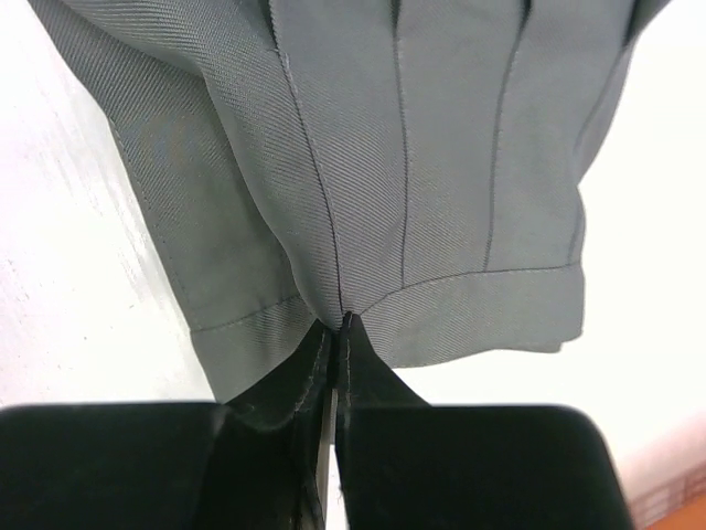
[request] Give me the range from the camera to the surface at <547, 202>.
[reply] About 18.3 cm
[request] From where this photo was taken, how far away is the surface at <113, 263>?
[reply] About 17.0 cm
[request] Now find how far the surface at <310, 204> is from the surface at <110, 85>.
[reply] About 7.4 cm
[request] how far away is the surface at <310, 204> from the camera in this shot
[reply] About 13.9 cm
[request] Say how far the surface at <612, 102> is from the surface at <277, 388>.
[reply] About 18.0 cm
